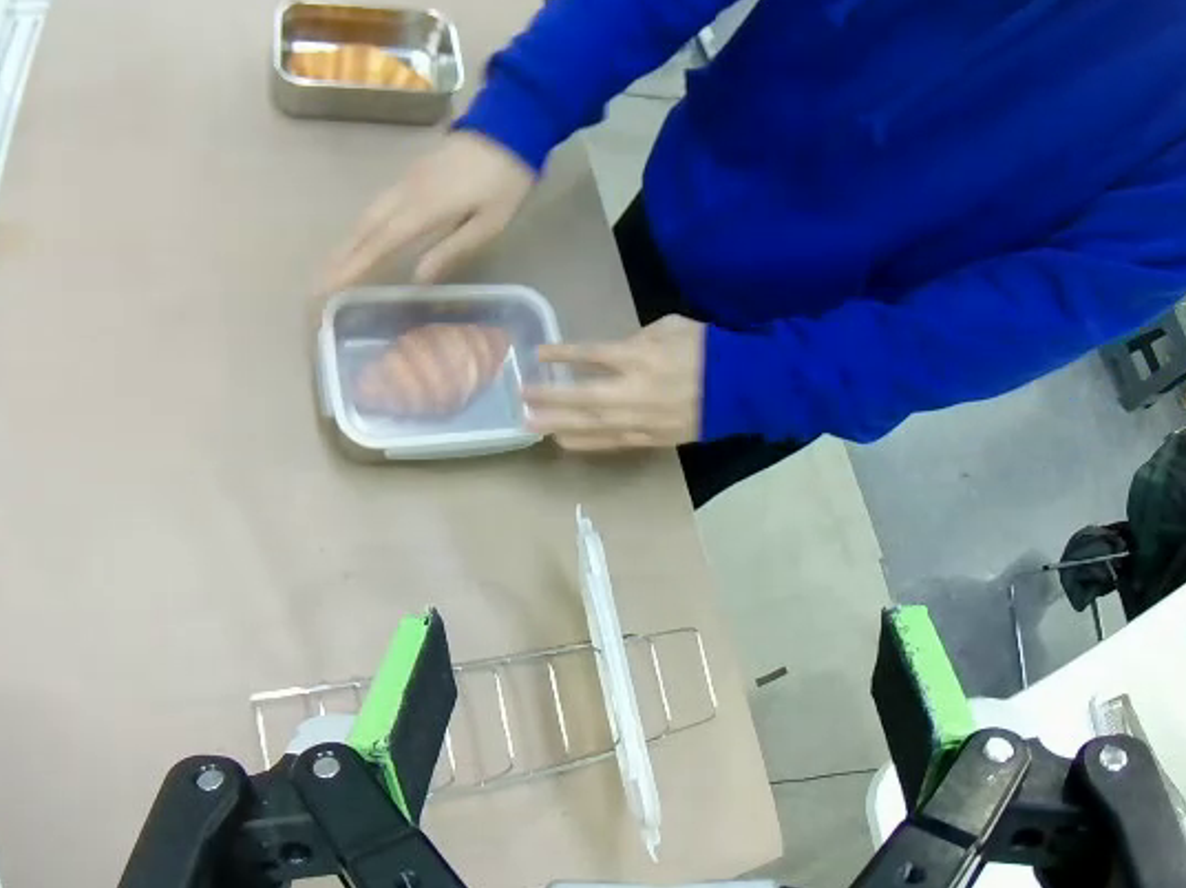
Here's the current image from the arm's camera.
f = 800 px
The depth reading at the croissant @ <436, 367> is 61.2cm.
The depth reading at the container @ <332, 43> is 76.4cm.
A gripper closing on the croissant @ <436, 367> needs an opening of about 7.1cm.
